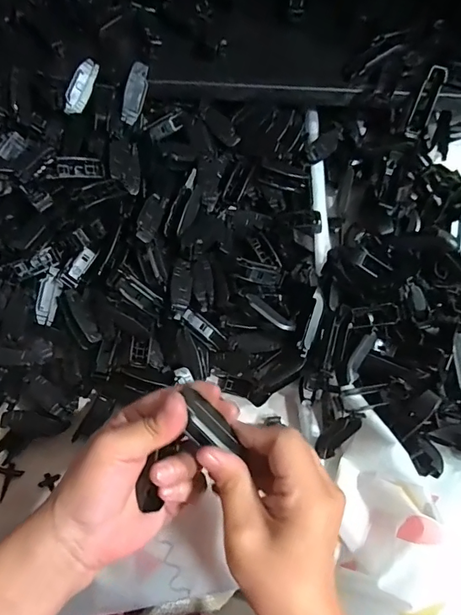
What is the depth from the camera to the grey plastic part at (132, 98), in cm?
38.3
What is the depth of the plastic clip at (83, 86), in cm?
37.6
